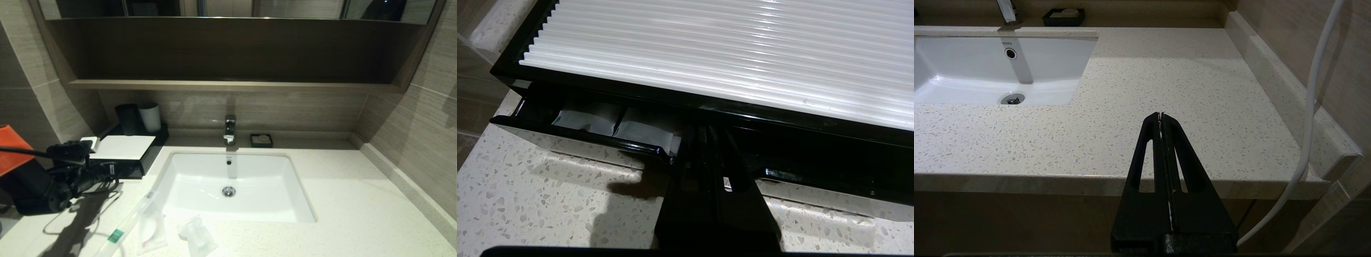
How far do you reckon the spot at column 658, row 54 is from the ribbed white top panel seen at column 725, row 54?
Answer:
Approximately 3.2 cm
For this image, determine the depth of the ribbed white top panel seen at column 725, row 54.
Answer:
Approximately 11.0 cm
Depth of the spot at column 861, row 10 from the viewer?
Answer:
Approximately 11.7 cm
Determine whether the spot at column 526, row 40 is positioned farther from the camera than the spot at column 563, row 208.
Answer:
No
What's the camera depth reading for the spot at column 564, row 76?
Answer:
Approximately 10.7 cm
